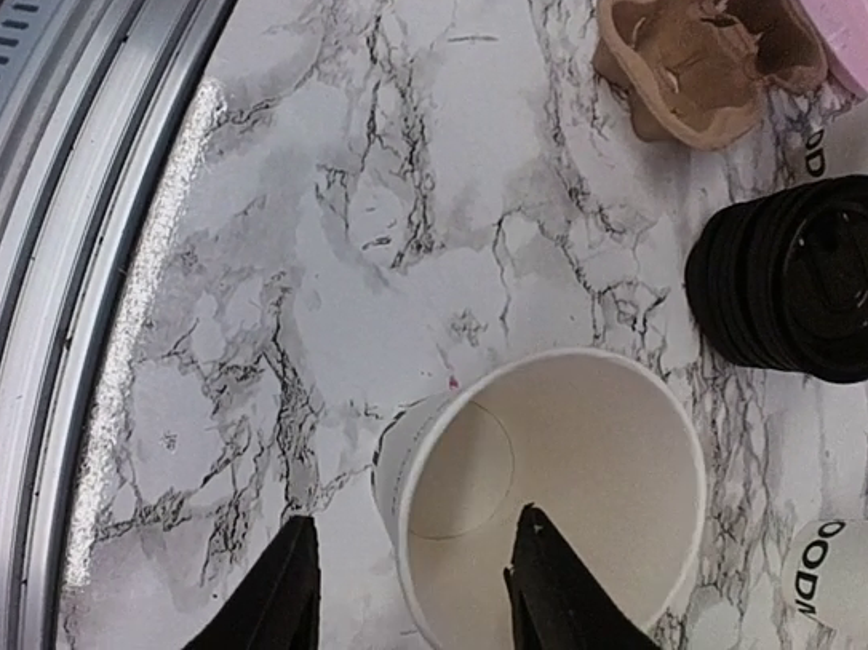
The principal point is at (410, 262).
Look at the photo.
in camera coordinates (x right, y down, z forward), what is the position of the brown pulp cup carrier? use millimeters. (171, -122, 284)
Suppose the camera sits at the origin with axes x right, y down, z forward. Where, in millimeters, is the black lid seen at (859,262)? (203, 0, 192)
